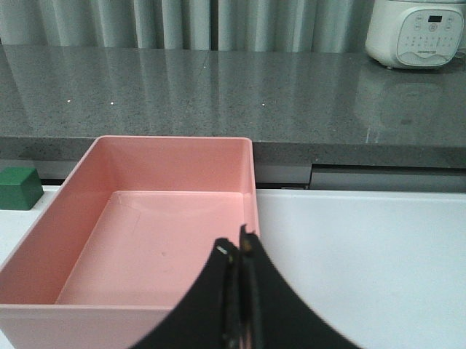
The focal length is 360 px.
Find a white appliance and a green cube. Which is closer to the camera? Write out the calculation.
White appliance: at (415, 34), depth ≈ 87.5 cm
Green cube: at (22, 190), depth ≈ 54.6 cm
Comparison: 54.6 < 87.5
Answer: green cube
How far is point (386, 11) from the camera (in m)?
0.913
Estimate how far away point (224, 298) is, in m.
0.079
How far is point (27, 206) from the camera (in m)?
0.560
